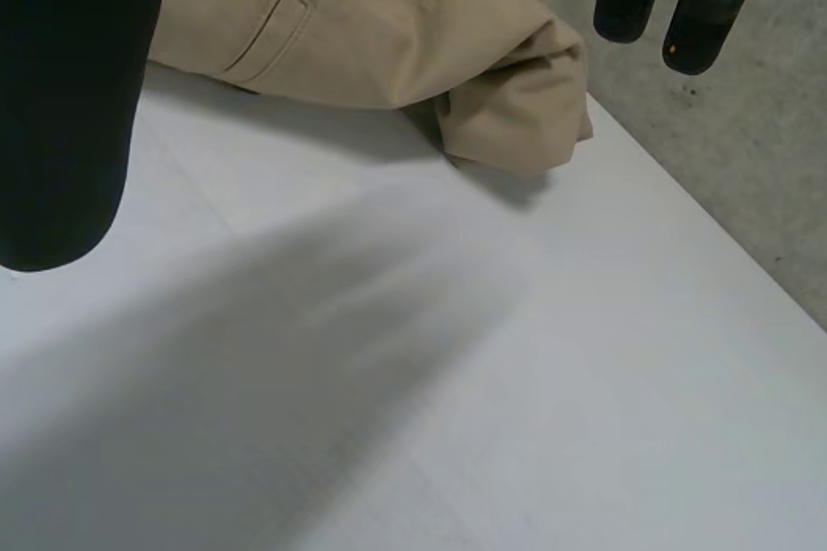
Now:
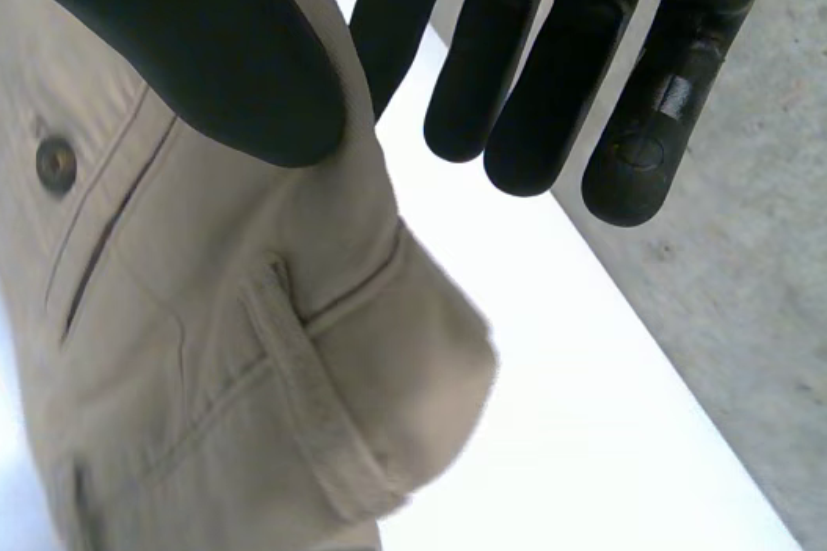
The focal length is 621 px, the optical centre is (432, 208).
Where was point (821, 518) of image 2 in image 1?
out of view
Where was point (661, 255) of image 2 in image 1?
[688, 101]
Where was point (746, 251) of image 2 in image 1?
[786, 76]
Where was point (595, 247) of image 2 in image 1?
[611, 107]
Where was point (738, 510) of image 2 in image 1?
[818, 355]
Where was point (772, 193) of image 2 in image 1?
[810, 3]
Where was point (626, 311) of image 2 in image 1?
[658, 169]
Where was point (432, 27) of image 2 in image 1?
out of view
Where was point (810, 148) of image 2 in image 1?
out of view
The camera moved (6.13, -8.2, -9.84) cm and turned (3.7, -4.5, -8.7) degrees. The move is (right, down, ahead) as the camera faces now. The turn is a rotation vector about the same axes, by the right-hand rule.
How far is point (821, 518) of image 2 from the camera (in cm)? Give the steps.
Same point in image 1: out of view, so can't triangulate
Depth ≈ 65.1 cm
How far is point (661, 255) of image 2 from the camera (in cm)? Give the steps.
Same point in image 1: (688, 101)
Lens distortion: small
Without the rotation = (688, 101) rotated by (-3.7, 4.5, 8.7) degrees = (756, 183)
Parallax in x = 756 - 661 = 95 px
Pixels from centre = 756 - 432 = 324 px
Depth = (focal length × move right - pixels from centre × move ahead) / parallax = (621 × 6.13 - 324 × (-9.84)) / 95 = (3806.73 - (-3188.16)) / 95 = 6994.89 / 95 = 73.6 cm
